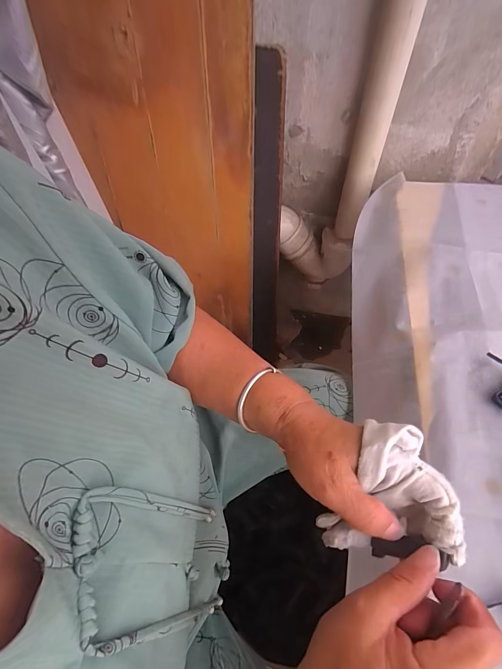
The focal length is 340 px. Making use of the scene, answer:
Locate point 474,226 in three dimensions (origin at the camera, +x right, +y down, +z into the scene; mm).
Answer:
(321, -146, 486)

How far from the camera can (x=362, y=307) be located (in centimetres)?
44.9

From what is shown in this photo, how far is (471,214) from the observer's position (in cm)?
50.1

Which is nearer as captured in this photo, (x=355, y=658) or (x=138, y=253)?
(x=355, y=658)

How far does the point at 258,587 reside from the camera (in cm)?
40.4

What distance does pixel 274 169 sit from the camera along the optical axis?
61.6 centimetres

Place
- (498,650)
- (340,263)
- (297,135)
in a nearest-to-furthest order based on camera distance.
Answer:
(498,650) < (297,135) < (340,263)

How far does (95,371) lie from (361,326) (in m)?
0.335

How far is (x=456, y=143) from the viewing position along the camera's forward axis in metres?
0.574

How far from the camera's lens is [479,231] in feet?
1.578

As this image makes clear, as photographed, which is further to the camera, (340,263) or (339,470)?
(340,263)

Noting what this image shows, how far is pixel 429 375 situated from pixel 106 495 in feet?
1.070

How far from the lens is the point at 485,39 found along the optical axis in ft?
1.561

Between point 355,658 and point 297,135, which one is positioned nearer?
point 355,658

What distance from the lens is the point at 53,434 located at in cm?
18.1

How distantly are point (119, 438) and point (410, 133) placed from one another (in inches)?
24.86

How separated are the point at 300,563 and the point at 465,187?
0.618 meters

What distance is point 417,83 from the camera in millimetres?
532

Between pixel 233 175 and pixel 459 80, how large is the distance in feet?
1.135

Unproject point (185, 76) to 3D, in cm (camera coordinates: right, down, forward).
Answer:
(-8.3, -33.5, 52.3)

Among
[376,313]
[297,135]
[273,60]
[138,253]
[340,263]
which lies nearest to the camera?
[138,253]

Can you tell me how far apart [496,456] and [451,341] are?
13.3cm

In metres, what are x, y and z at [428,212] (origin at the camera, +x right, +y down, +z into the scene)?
(0.264, -0.171, 0.510)
